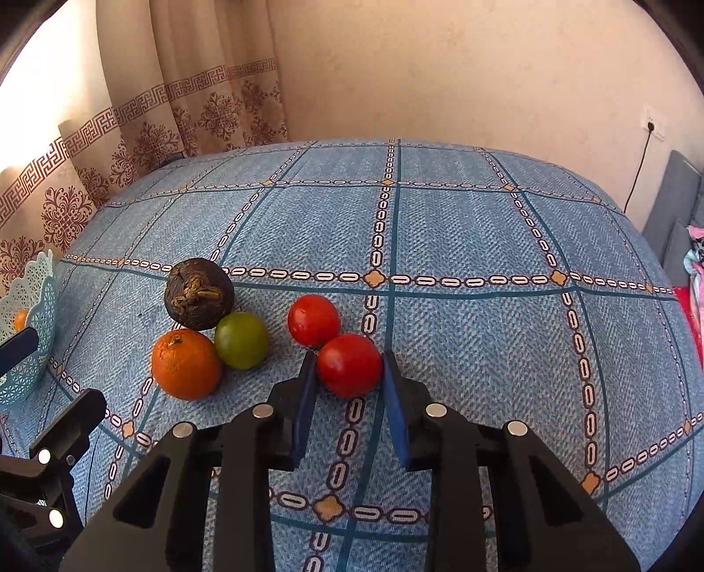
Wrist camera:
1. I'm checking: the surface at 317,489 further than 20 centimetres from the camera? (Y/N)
N
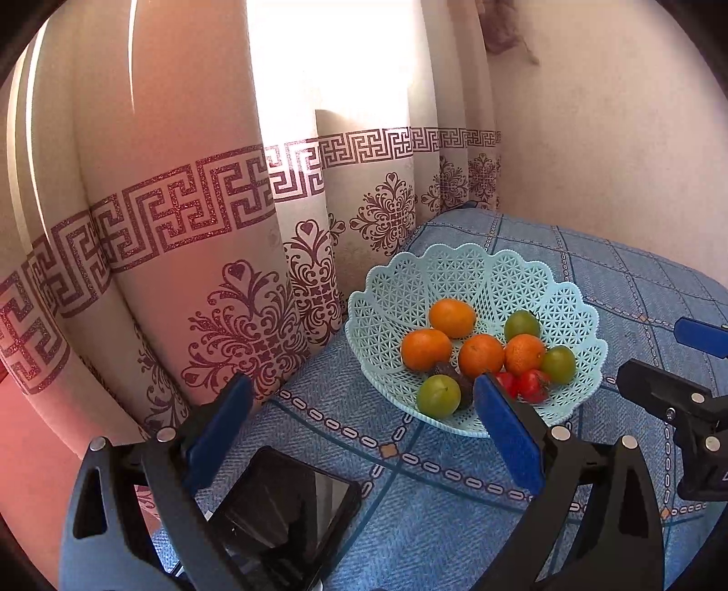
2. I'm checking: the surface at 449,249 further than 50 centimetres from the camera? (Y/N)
N
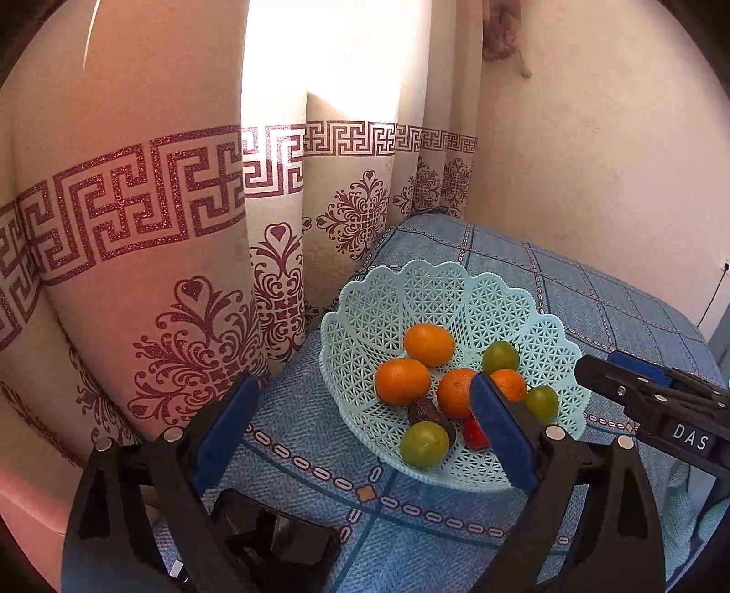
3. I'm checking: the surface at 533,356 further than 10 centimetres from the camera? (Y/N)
Y
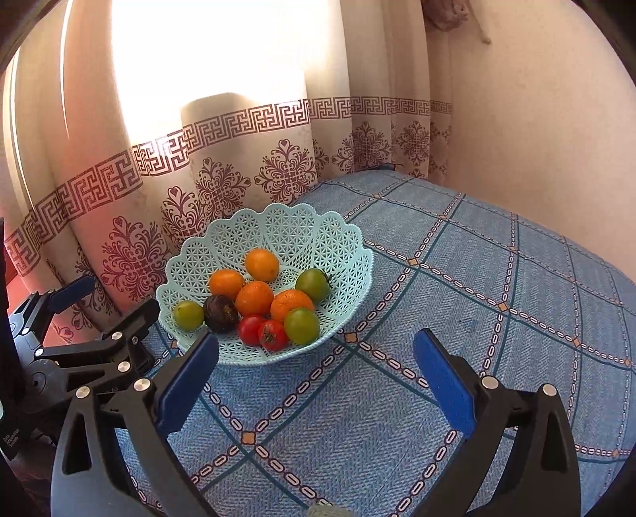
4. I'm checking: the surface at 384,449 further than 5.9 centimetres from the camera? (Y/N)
Y
